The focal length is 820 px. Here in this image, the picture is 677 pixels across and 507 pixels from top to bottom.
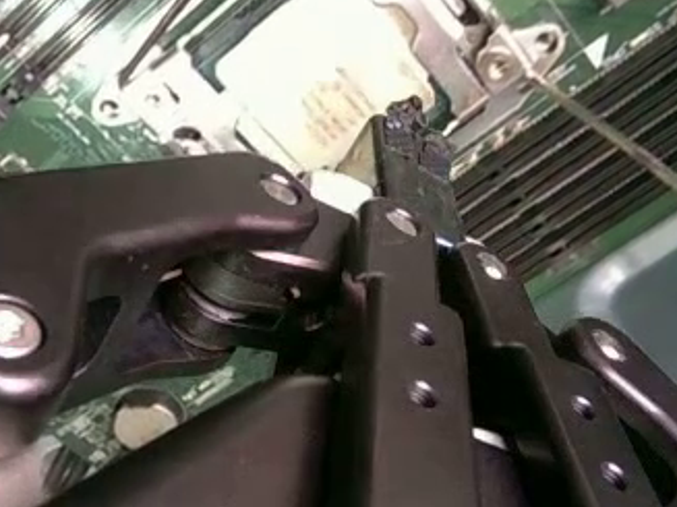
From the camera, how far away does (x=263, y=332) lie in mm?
118

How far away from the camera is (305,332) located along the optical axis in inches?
4.68

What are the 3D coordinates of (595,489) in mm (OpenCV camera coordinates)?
(26, 24, 84)

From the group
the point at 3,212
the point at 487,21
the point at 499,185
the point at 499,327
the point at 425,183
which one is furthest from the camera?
the point at 499,185

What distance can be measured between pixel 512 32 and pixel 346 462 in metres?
0.15

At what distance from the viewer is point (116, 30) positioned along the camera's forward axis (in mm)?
193

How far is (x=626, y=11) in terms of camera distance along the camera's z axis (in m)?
0.20

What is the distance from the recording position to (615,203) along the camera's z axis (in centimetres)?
22.0

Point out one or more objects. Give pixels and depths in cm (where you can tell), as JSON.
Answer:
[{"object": "cpu", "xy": [319, 94], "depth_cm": 19.6}, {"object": "thin metal locking lever", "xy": [617, 137]}]

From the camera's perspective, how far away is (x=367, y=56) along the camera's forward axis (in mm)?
192

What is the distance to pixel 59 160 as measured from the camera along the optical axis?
0.21m

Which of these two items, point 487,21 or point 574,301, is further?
point 574,301

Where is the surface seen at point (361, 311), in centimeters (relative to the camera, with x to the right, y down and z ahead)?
(0.3, 0.7, 10.0)

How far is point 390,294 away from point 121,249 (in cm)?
3.3

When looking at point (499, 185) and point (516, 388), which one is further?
point (499, 185)

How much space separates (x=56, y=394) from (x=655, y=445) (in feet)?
0.25

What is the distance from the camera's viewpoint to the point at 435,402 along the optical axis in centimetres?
8.7

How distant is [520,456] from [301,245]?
4.2cm
